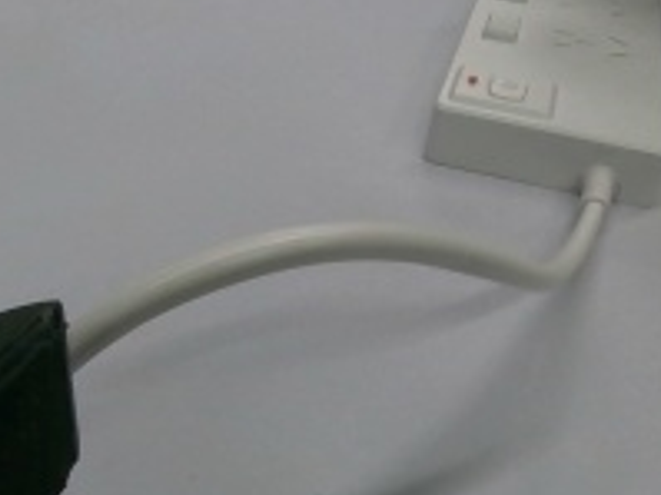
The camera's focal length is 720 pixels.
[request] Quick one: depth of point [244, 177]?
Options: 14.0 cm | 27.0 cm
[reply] 27.0 cm
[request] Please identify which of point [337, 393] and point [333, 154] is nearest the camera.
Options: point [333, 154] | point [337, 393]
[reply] point [337, 393]
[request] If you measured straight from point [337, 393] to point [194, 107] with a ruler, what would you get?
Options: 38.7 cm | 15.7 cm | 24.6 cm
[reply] 15.7 cm
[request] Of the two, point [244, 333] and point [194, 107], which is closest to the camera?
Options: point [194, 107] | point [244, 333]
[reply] point [244, 333]
